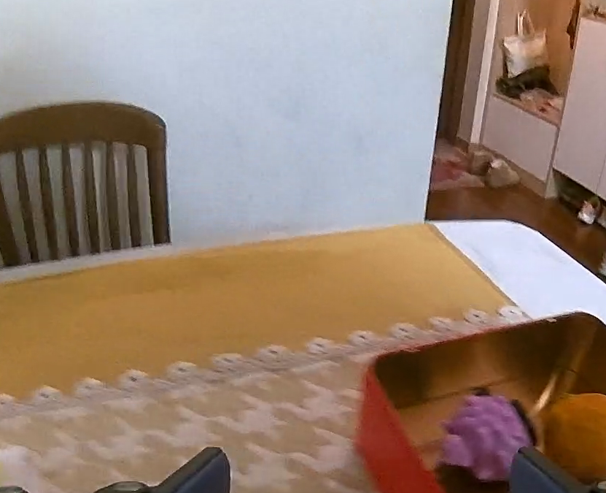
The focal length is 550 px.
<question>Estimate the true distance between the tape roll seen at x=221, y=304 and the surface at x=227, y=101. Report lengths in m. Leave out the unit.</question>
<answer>Can't see any tape roll.</answer>
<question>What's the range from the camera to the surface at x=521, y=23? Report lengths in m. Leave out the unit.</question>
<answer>2.74</answer>
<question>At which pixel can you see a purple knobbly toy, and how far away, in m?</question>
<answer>x=486, y=434, 0.27m</answer>
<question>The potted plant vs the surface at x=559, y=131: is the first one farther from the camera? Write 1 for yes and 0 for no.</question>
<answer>No potted plant in this image.</answer>
